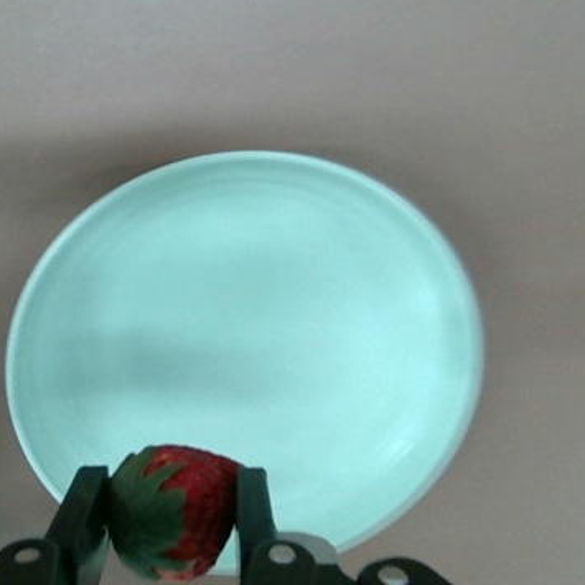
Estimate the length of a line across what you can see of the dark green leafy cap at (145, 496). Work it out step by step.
Real size ≈ 2.7 cm
Endpoints: (143, 450), (149, 577)
Size in the image = √((149 − 143)² + (577 − 450)²) = 127 px
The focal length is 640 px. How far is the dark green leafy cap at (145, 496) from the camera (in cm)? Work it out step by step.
Distance from the camera = focal length × real size ÷ size in the image = 640 × 2.7 ÷ 127 = 13.6 cm
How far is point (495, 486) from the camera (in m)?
0.325
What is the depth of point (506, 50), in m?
0.254
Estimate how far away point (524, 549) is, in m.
0.340
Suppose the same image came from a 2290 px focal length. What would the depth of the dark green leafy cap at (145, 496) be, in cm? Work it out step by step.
Distance from the camera = focal length × real size ÷ size in the image = 2290 × 2.7 ÷ 127 = 48.7 cm
